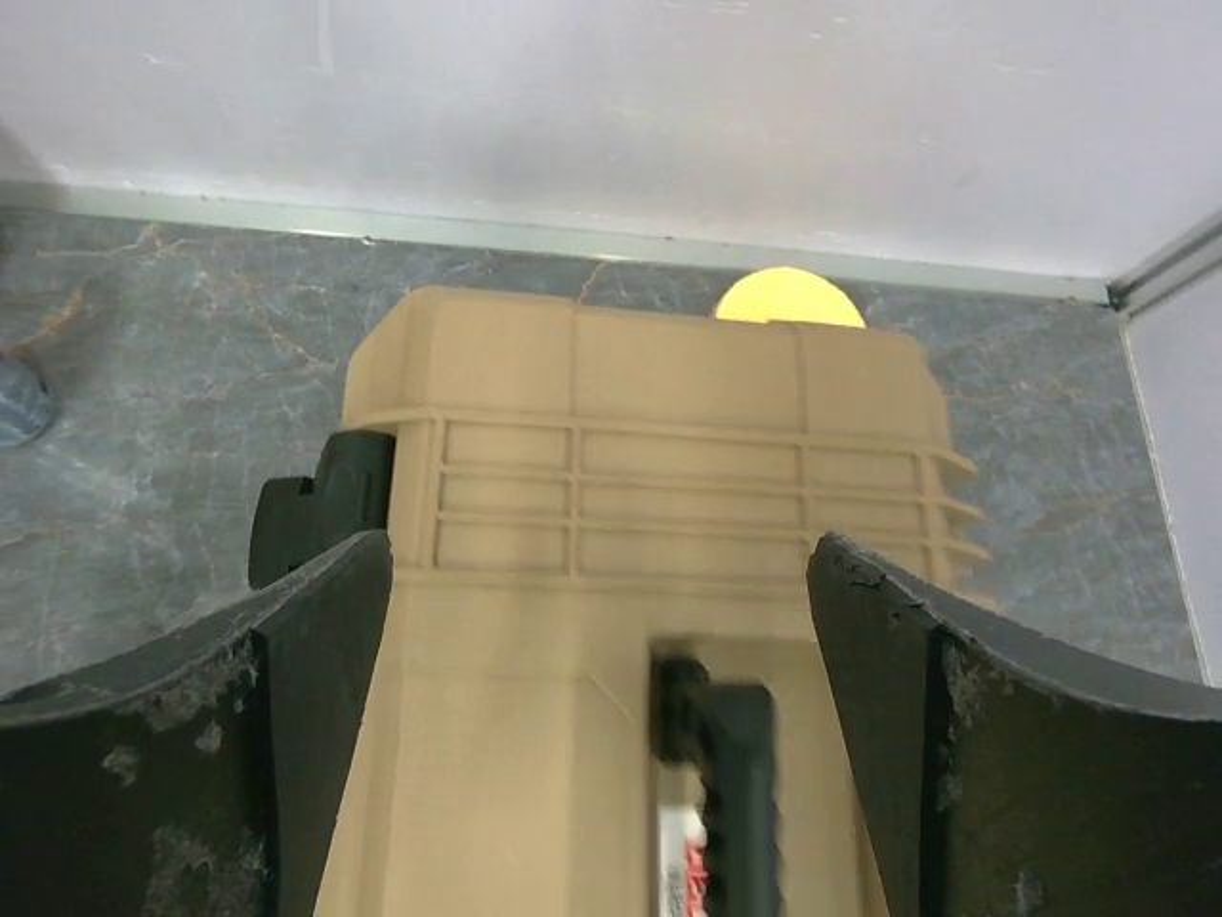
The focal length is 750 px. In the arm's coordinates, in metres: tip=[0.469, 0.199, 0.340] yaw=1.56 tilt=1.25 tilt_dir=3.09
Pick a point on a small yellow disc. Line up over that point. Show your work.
Small yellow disc: pixel (774, 295)
Spot straight below the gripper: (557, 626)
Gap right in the picture ≈ 0.158 m
Gap up in the picture ≈ 0.250 m
Picture right, in the arm's axes = (cos(yaw), sin(yaw)) = (cos(1.56), sin(1.56)) = (0.011, 1.000)
Picture up, in the arm's axes = (-sin(yaw), cos(yaw)) = (-1.000, 0.011)
Move = gap right × picture right + gap up × picture up = 0.158 × (0.011, 1.000) + 0.250 × (-1.000, 0.011) = (-0.248, 0.161) m
New position = tip + move = (0.469, 0.199) + (-0.248, 0.161) = (0.221, 0.360) m
Length of the move = √((-0.248)² + 0.161²) = 0.296 m
Lined up before moving (within 0.02 m)? 0.296 ≥ 0.02, so no
